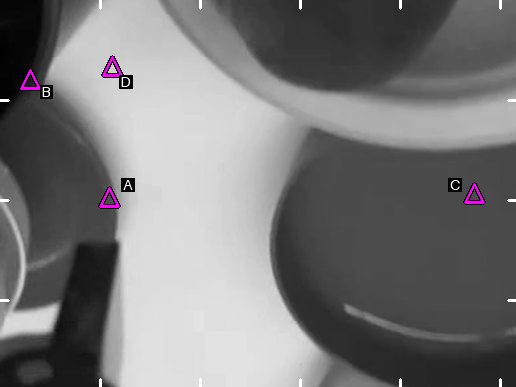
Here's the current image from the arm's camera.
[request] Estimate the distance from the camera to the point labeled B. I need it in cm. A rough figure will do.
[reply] 22 centimeters
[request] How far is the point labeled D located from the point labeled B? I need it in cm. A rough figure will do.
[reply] 9 centimeters
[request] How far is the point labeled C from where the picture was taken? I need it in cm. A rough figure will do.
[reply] 31 centimeters
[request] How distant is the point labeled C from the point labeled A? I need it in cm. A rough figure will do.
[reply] 12 centimeters
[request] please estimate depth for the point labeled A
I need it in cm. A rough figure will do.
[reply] 33 centimeters
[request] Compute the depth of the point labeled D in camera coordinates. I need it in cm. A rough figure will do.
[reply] 31 centimeters
